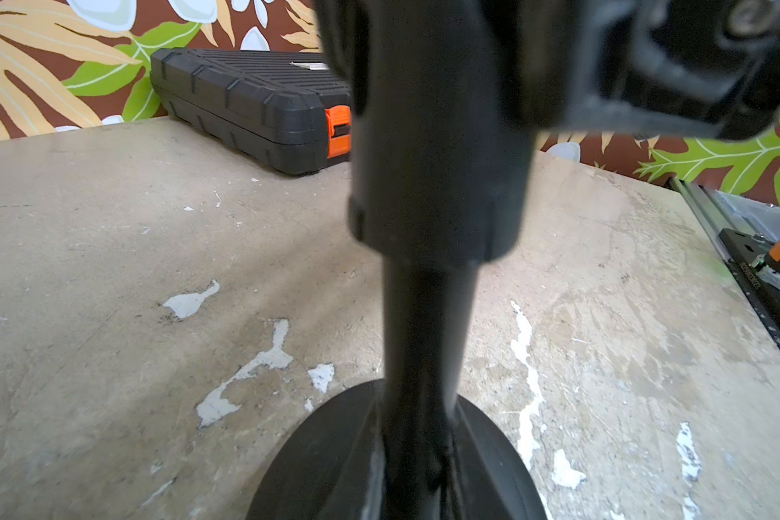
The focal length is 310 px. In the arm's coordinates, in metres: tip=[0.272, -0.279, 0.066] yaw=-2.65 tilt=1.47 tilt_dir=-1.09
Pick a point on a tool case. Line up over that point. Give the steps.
Tool case: at (271, 102)
Spot straight below the gripper: (399, 502)
Error right in the picture ≈ -0.143 m
Error up in the picture ≈ 0.263 m
Picture right, in the arm's axes = (cos(yaw), sin(yaw)) = (cos(-2.65), sin(-2.65)) = (-0.882, -0.472)
Picture up, in the arm's axes = (-sin(yaw), cos(yaw)) = (0.472, -0.882)
Move = error right × picture right + error up × picture up = -0.143 × (-0.882, -0.472) + 0.263 × (0.472, -0.882) = (0.250, -0.164) m
Goal = tip + move = (0.272, -0.279) + (0.250, -0.164) = (0.522, -0.443) m
Length of the move = √(0.250² + (-0.164)²) = 0.299 m
Lined up to begin with (within 0.02 m)? 0.299 ≥ 0.02, so no
